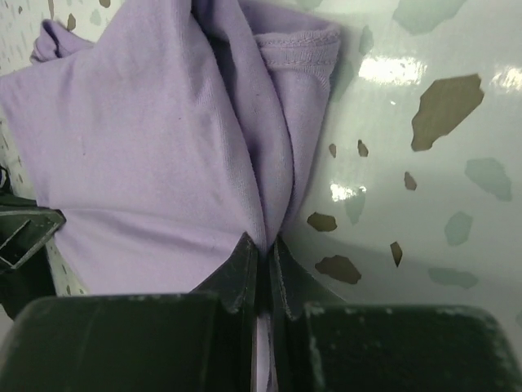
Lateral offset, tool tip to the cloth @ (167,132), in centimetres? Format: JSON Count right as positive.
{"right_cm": -4.6}
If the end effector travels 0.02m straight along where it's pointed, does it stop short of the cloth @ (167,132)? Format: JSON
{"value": true}
